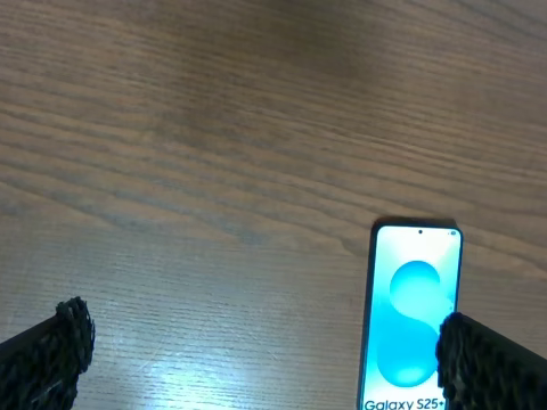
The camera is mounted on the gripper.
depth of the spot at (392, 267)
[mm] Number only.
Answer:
288
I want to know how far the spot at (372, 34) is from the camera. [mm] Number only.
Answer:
284
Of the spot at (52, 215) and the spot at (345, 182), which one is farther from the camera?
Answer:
spot at (345, 182)
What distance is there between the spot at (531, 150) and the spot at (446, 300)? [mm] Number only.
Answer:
148
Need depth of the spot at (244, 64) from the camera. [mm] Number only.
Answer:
266
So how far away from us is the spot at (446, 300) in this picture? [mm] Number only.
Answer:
297
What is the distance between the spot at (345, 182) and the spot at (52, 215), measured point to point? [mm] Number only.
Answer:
210
